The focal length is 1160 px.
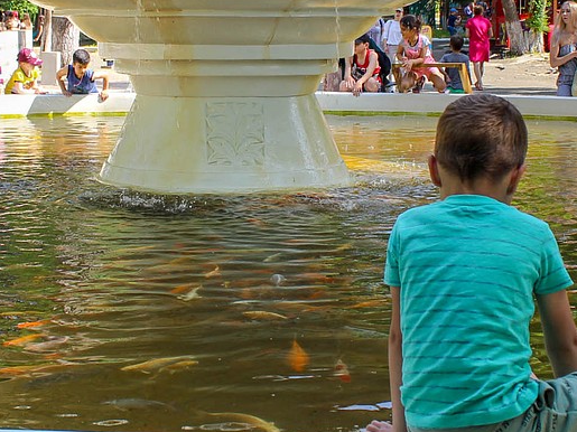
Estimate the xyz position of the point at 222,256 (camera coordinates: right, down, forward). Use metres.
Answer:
(-0.31, 0.19, 5.43)

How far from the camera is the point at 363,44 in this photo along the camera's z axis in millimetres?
15164

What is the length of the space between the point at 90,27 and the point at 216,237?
243 cm

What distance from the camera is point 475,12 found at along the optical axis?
2097 centimetres

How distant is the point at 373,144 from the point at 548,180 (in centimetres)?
247

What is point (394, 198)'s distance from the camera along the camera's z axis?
7.12 metres

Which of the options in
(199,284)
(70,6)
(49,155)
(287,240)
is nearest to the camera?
(199,284)

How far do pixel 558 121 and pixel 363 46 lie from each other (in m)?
3.88

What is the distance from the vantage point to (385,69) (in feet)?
51.3

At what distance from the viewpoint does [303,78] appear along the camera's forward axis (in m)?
7.69

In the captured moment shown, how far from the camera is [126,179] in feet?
24.9

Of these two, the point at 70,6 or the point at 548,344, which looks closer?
the point at 548,344

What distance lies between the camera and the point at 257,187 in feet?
24.2

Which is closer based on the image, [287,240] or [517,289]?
[517,289]

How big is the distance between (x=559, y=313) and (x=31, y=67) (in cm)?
1268

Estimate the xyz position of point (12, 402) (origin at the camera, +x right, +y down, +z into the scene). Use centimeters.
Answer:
(-81, 54, 341)

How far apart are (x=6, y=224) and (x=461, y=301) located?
429 cm

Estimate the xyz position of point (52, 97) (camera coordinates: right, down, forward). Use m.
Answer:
(-2.61, -1.30, 12.63)

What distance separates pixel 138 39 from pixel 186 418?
14.8ft

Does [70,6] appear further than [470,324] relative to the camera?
Yes

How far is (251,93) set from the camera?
24.7 ft

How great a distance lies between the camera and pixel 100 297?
4.66 m

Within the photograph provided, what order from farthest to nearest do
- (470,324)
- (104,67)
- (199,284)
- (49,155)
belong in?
(104,67) > (49,155) > (199,284) > (470,324)
